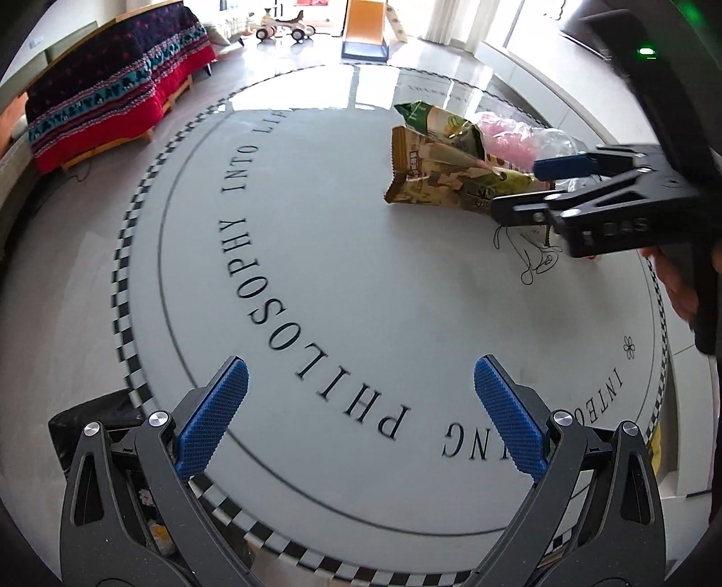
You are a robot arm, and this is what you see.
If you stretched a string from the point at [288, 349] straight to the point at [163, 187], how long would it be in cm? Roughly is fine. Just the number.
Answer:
23
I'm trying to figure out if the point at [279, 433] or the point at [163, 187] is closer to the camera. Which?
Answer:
point at [279, 433]
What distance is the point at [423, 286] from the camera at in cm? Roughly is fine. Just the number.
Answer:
21
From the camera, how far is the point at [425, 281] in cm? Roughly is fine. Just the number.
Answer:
21
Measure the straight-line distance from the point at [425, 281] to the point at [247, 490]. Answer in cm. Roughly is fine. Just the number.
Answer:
20
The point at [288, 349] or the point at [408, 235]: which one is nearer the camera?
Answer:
point at [288, 349]
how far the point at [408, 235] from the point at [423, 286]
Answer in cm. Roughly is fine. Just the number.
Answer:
5
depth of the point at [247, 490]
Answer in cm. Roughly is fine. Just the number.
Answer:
12
